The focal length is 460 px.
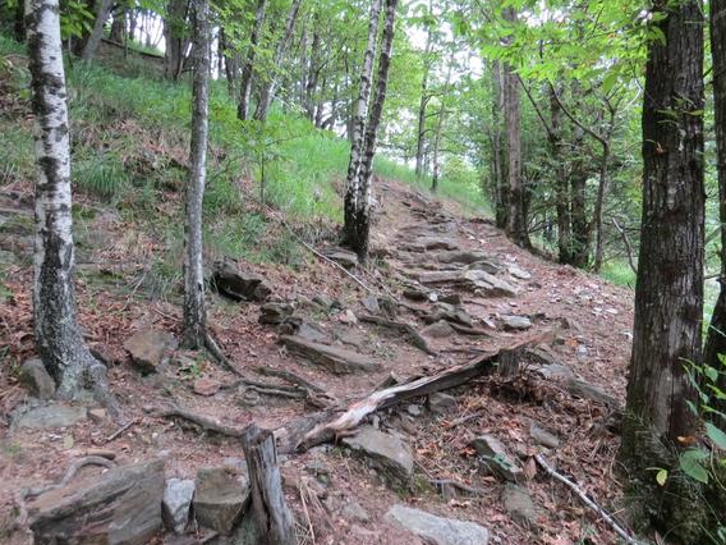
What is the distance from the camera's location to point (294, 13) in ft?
32.9

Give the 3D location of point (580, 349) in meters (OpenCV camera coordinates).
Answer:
(2.90, 1.04, 6.16)

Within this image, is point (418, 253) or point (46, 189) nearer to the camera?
point (46, 189)

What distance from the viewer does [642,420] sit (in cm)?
359

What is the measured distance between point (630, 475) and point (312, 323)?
3.55 metres

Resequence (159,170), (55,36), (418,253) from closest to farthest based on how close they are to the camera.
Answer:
(55,36) < (159,170) < (418,253)

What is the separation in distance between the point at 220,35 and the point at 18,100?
9.04m

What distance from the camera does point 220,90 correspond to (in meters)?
13.7

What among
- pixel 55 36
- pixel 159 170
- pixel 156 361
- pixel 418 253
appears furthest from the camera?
pixel 418 253

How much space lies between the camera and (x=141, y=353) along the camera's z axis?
13.1 feet

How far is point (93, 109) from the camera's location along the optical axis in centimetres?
714

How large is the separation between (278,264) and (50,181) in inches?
152

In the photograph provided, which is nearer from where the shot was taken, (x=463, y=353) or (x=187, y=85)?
(x=463, y=353)

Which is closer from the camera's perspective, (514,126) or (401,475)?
(401,475)

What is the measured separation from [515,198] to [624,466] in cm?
919

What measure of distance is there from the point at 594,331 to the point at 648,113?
13.7ft

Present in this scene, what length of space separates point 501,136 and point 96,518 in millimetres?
16058

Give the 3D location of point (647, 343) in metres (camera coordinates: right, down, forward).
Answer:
(2.19, 0.55, 3.58)

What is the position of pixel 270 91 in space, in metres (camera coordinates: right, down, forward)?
(-1.85, -3.58, 9.08)

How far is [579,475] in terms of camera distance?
3768 mm

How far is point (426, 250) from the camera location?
10.8 meters

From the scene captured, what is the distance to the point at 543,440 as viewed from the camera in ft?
13.4

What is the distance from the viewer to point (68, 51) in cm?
866
